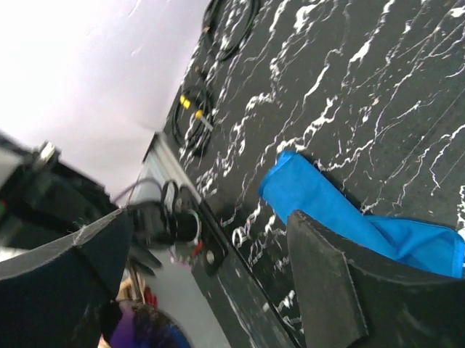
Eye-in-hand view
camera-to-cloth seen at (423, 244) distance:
30.9 centimetres
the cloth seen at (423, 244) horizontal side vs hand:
right
